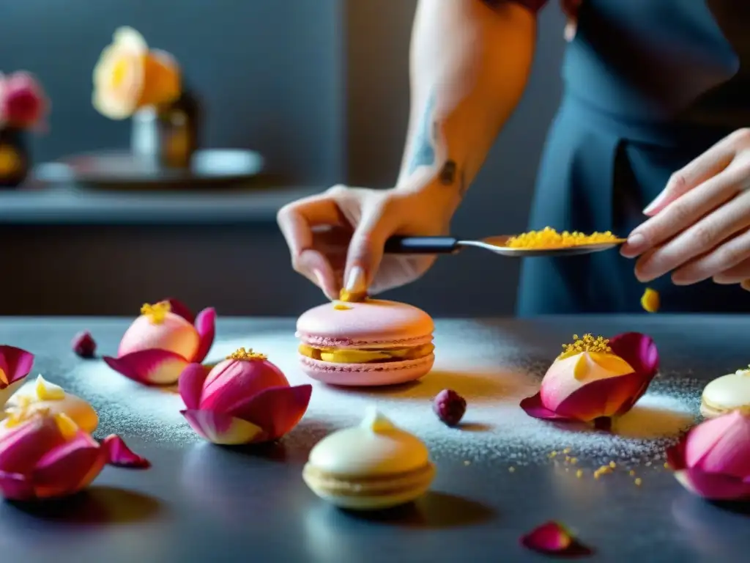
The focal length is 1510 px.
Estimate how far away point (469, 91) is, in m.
1.103
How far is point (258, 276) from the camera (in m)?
1.637
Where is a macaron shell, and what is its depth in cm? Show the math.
Pixel: (365, 324)
Opposite edges: (297, 325), (433, 322)
Size in the image = sqrt((433 - 297)**2 + (325 - 322)**2) = 136 px
Actual size ~ 7.7 cm
Distance from the camera = focal length * actual size / size in the image = 1510 * 7.7 / 136 = 85.5 cm
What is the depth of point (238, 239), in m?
1.606
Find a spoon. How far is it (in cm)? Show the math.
Pixel: (487, 244)
Opposite edges: (385, 244), (624, 242)
Size in the image = sqrt((624 - 385)**2 + (244 - 242)**2) = 239 px
Actual size ~ 14.8 cm
Distance from the camera = focal length * actual size / size in the image = 1510 * 14.8 / 239 = 93.5 cm
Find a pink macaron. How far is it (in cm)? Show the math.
Pixel: (365, 342)
Opposite edges: (301, 341), (433, 345)
Size in the image = sqrt((433 - 301)**2 + (345 - 341)**2) = 132 px
Actual size ~ 7.5 cm
Distance from the camera = focal length * actual size / size in the image = 1510 * 7.5 / 132 = 85.8 cm
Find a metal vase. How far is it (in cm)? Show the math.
Pixel: (167, 133)
Opposite edges: (138, 157), (198, 102)
Size in the image = sqrt((198 - 138)**2 + (157 - 102)**2) = 81 px
Actual size ~ 8.8 cm
Distance from the camera = focal length * actual size / size in the image = 1510 * 8.8 / 81 = 164.0 cm
